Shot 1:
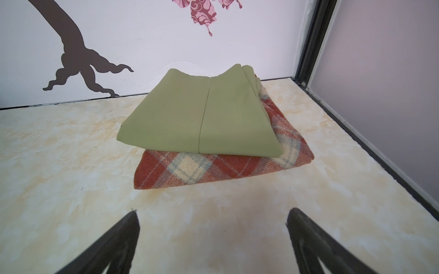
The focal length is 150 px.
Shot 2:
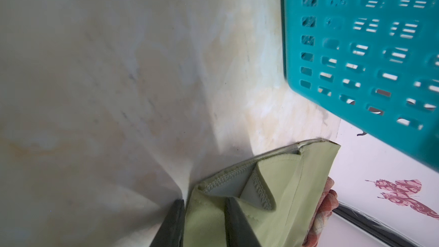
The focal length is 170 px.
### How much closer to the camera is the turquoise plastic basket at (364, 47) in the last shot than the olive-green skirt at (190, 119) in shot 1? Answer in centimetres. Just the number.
14.5

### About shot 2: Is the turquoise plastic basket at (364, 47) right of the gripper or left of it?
right

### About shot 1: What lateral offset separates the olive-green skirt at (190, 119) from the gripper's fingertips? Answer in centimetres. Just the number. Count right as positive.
-3.9

